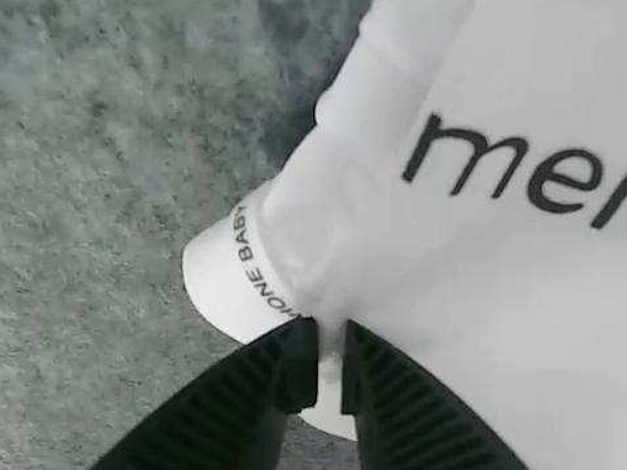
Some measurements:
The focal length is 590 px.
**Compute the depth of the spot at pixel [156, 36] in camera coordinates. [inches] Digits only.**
5.7

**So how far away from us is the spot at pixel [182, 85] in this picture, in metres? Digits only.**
0.151

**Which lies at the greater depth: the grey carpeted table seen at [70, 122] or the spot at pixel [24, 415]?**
spot at pixel [24, 415]

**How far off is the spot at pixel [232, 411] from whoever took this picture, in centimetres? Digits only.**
10.2

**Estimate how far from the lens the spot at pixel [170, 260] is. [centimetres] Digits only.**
18.5

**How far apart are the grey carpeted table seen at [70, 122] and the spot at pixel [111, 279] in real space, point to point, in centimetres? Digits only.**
5.4

